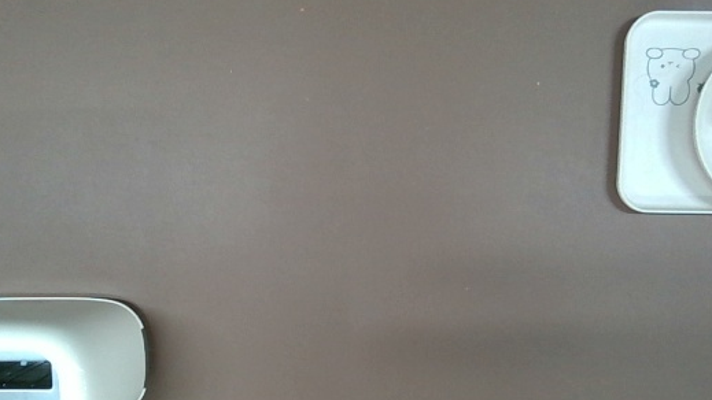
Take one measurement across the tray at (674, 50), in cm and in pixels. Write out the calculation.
True size ≈ 22.5 cm
Edges: (687, 11), (687, 213)
Apparent size = 213 − 11 = 202 px
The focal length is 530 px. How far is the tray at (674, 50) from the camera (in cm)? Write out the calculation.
Distance = focal length × true size ÷ apparent size = 530 × 22.5 ÷ 202 = 59.0 cm
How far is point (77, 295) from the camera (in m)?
0.619
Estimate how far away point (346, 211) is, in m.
0.610
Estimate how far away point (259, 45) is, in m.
0.596
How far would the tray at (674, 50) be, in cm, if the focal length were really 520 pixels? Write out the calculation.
Distance = focal length × true size ÷ apparent size = 520 × 22.5 ÷ 202 = 57.9 cm
